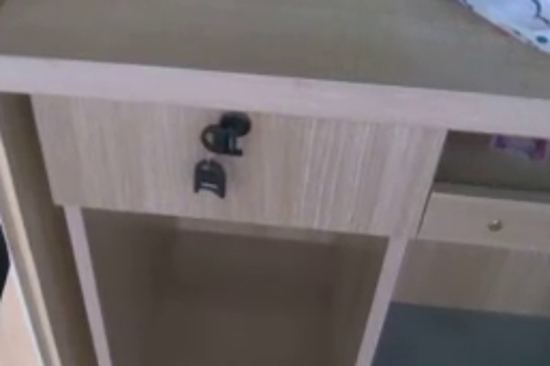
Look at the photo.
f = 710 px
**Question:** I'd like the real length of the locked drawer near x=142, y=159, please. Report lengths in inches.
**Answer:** 11.2 in

